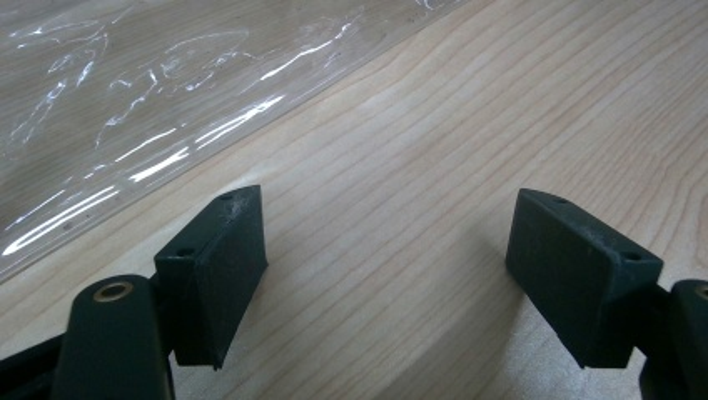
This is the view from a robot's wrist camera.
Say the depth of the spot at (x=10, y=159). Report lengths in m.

0.122

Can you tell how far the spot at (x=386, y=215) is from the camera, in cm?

11.3

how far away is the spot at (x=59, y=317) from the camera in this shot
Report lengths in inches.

3.9

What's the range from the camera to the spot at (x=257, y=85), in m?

0.138

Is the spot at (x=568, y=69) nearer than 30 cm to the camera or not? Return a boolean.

true

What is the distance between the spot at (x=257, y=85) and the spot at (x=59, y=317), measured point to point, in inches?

3.8

